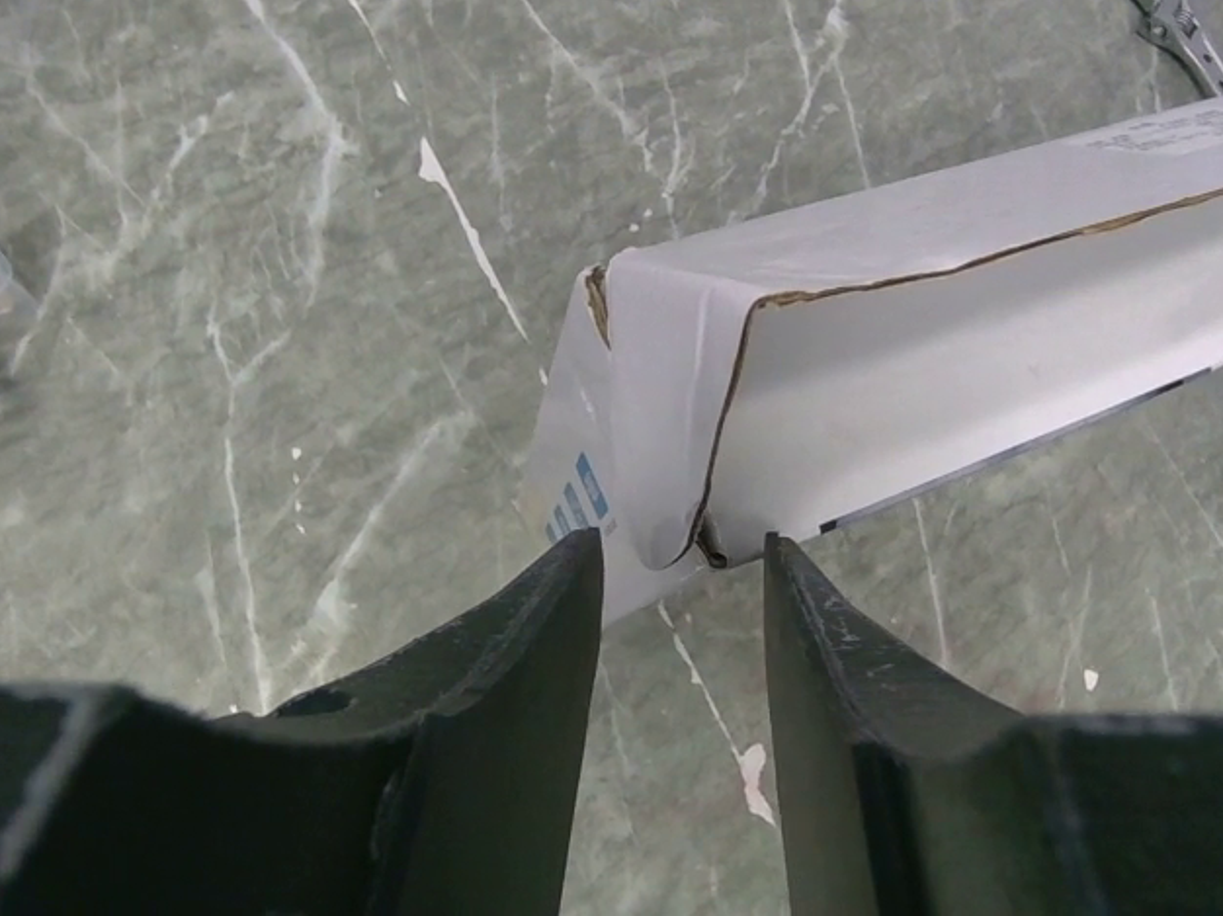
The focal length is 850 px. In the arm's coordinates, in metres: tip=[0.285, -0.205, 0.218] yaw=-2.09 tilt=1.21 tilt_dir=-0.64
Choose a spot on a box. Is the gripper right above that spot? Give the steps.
Box: pixel (819, 354)
Spot straight below the gripper: (669, 559)
Error right in the picture: about 0.026 m
Error up in the picture: about 0.040 m
Picture right, in the arm's axes = (cos(yaw), sin(yaw)) = (cos(-2.09), sin(-2.09)) = (-0.496, -0.868)
Picture up, in the arm's axes = (-sin(yaw), cos(yaw)) = (0.868, -0.496)
Move = error right * picture right + error up * picture up = 0.026 * (-0.496, -0.868) + 0.040 * (0.868, -0.496) = (0.022, -0.042) m
New position = tip + move = (0.285, -0.205) + (0.022, -0.042) = (0.307, -0.247) m
Length of the move = sqrt(0.022^2 + (-0.042)^2) = 0.047 m
Lined up (within 0.02 m)? 0.047 >= 0.02, so no
